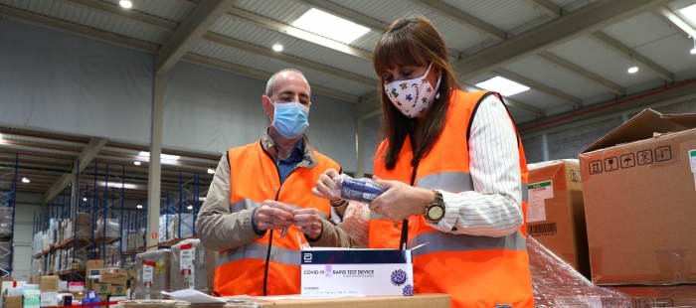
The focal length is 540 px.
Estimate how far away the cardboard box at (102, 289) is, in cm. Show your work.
Edges: (91, 289), (110, 289)
Actual size ≈ 29.3 cm
Apparent size = 110 − 91 = 19 px
Depth = focal length × actual size ÷ apparent size = 540 × 29.3 ÷ 19 = 832.7 cm
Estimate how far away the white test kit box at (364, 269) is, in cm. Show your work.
Edges: (301, 272), (412, 272)
Actual size ≈ 24.4 cm
Apparent size = 412 − 301 = 111 px
Depth = focal length × actual size ÷ apparent size = 540 × 24.4 ÷ 111 = 118.7 cm
